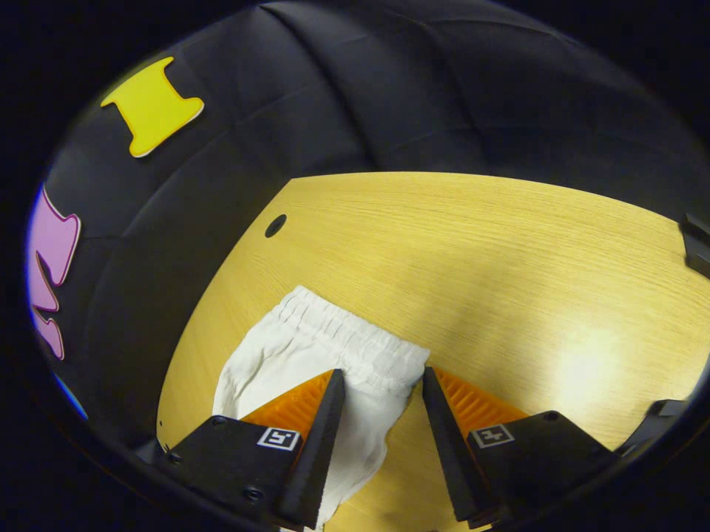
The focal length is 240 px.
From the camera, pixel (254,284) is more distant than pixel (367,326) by 0.162 m.
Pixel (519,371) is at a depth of 0.106 m.
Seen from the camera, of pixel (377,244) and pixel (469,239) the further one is pixel (377,244).
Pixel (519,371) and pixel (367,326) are 0.117 m apart.
